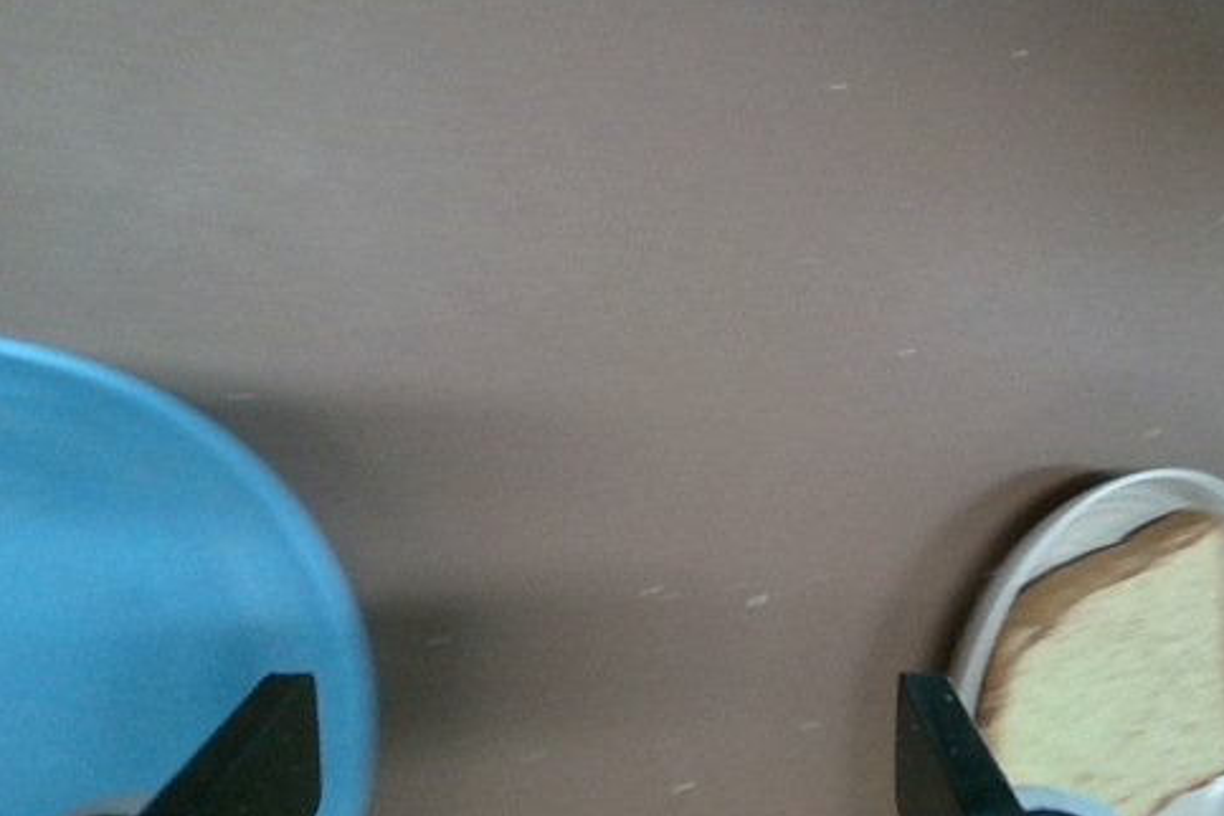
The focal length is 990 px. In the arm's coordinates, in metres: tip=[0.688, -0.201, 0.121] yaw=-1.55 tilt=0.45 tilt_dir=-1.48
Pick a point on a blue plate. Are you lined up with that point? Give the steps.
Blue plate: pixel (87, 566)
Spot straight below the gripper: (444, 521)
Offset right in the picture ≈ -0.087 m
Offset up in the picture ≈ 0.003 m
Picture right, in the arm's axes = (cos(yaw), sin(yaw)) = (cos(-1.55), sin(-1.55)) = (0.021, -1.000)
Picture up, in the arm's axes = (-sin(yaw), cos(yaw)) = (1.000, 0.021)
Move = offset right × picture right + offset up × picture up = -0.087 × (0.021, -1.000) + 0.003 × (1.000, 0.021) = (0.001, 0.087) m
Goal = tip + move = (0.688, -0.201) + (0.001, 0.087) = (0.689, -0.114) m
Distance to move = √(0.001² + 0.087²) = 0.087 m
Lined up (within 0.02 m)? 0.087 ≥ 0.02, so no
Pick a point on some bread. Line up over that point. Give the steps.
Bread: pixel (1111, 677)
Spot straight below the gripper: (444, 521)
Offset right in the picture ≈ 0.247 m
Offset up in the picture ≈ -0.090 m
Picture right, in the arm's axes = (cos(yaw), sin(yaw)) = (cos(-1.55), sin(-1.55)) = (0.021, -1.000)
Picture up, in the arm's axes = (-sin(yaw), cos(yaw)) = (1.000, 0.021)
Move = offset right × picture right + offset up × picture up = 0.247 × (0.021, -1.000) + (-0.090) × (1.000, 0.021) = (-0.085, -0.249) m
Goal = tip + move = (0.688, -0.201) + (-0.085, -0.249) = (0.603, -0.450) m
Distance to move = √((-0.085)² + (-0.249)²) = 0.263 m
Lined up already (within 0.02 m)? 0.263 ≥ 0.02, so no
